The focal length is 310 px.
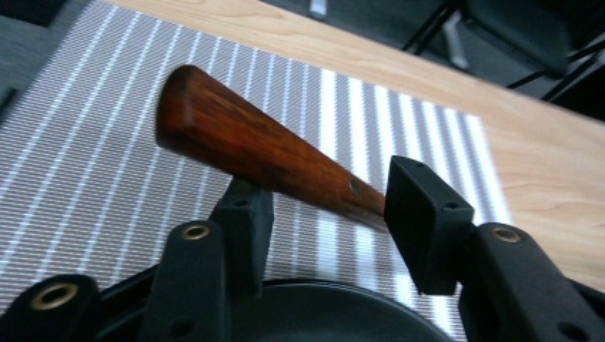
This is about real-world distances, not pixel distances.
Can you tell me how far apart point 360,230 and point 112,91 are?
15.7 cm

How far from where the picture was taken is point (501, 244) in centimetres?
6.7

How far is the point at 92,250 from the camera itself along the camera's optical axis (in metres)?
0.130

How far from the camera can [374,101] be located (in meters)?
0.234

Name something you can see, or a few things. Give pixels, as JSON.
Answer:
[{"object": "wooden-handled fork", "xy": [264, 153]}]

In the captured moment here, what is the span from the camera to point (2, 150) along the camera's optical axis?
13.7cm

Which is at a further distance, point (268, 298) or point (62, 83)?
point (62, 83)

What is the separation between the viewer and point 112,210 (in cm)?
14.0

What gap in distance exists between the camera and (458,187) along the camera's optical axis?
221 mm

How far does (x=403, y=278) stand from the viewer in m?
0.171

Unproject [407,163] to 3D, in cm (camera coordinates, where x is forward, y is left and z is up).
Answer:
(9.8, -3.3, 0.3)

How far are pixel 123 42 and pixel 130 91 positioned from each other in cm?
3.9

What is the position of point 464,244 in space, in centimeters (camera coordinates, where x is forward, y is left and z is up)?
(7.7, -4.1, -1.8)

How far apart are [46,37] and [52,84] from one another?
983 millimetres

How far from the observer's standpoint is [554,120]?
0.318 metres

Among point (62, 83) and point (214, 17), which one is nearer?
point (62, 83)

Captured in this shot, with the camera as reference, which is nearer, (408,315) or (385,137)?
(408,315)

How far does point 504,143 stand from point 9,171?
0.333 m
